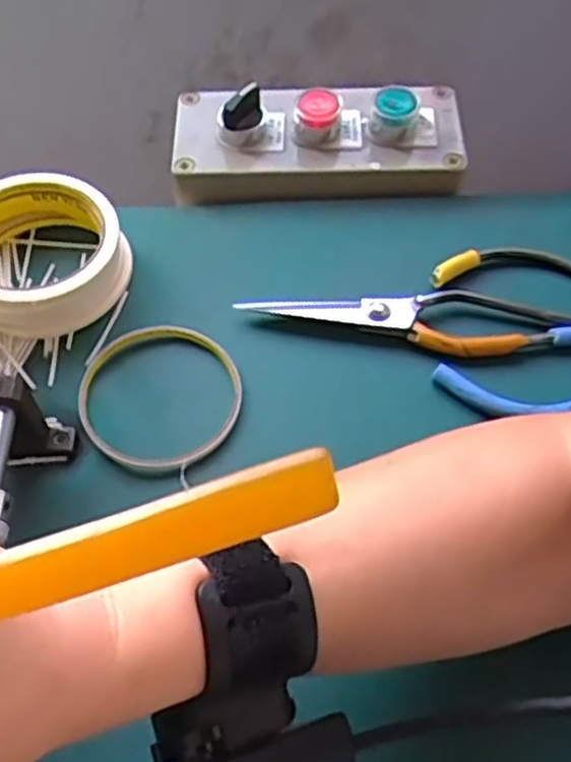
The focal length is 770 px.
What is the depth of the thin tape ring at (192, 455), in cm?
39.2
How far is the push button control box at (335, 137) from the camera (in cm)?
46.7
